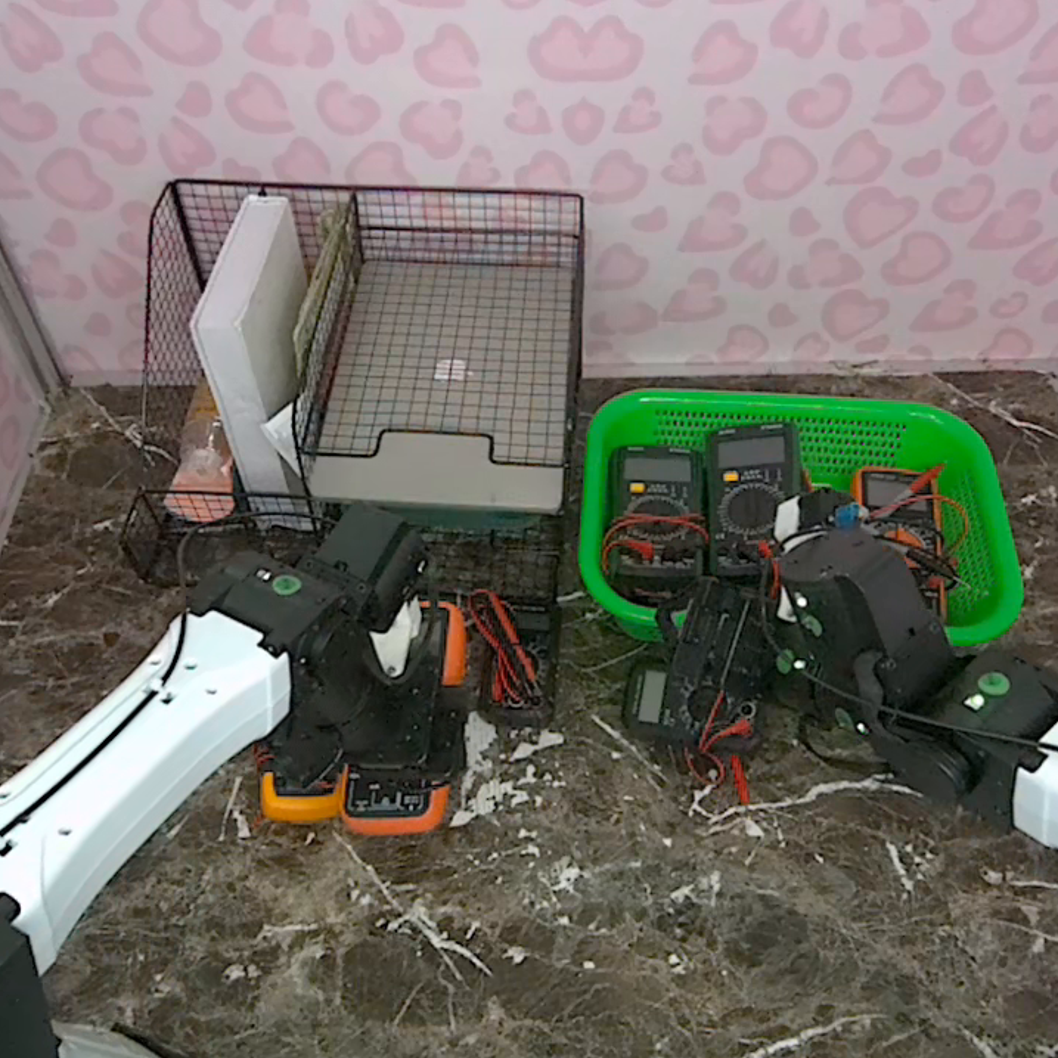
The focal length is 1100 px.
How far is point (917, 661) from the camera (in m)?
0.607
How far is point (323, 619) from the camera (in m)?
0.580
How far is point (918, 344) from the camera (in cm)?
125.5
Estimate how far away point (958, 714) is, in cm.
56.9
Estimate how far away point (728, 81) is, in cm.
100.7
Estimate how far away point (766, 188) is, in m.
1.093
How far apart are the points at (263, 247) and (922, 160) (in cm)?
63.2
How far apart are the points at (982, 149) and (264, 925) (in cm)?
94.6
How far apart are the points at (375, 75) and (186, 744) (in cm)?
68.7
